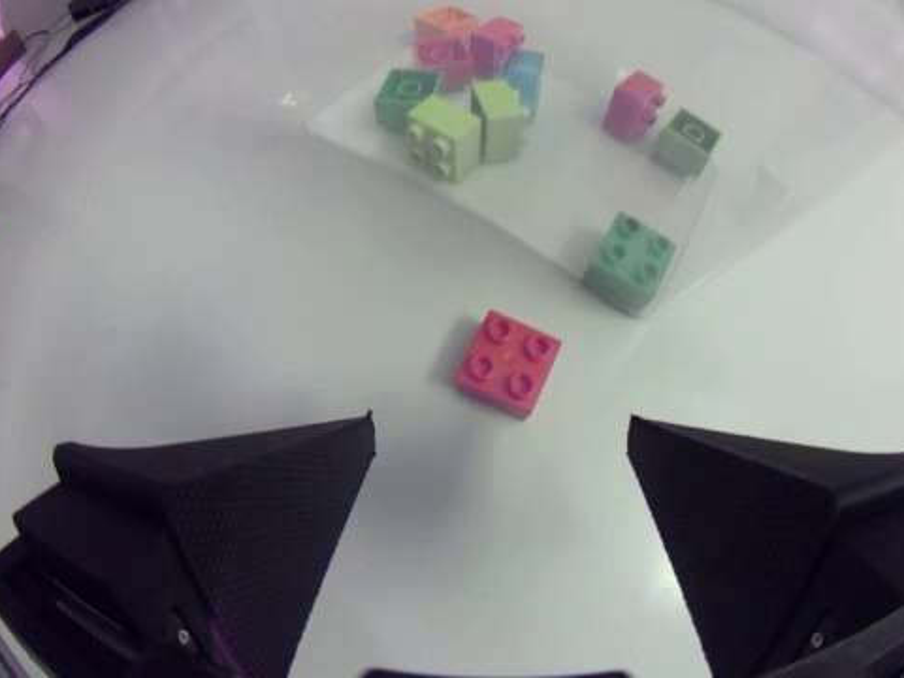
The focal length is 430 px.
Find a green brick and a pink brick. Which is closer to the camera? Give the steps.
Green brick: at (688, 138), depth ≈ 10.3 cm
Pink brick: at (509, 358), depth ≈ 16.0 cm
Comparison: 10.3 < 16.0
Answer: green brick
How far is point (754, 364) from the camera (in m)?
0.189
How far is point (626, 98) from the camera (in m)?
0.105
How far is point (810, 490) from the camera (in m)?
0.043
